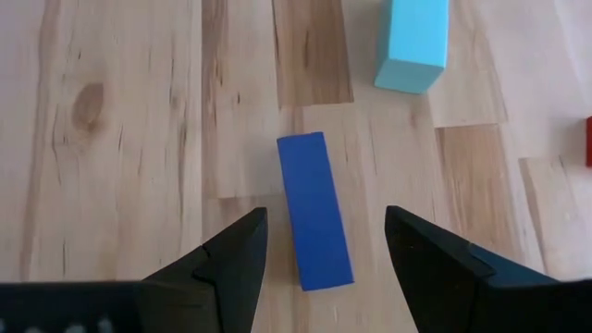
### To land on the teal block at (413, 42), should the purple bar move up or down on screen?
up

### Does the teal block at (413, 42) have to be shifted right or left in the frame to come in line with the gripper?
left

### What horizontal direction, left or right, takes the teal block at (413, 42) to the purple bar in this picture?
left

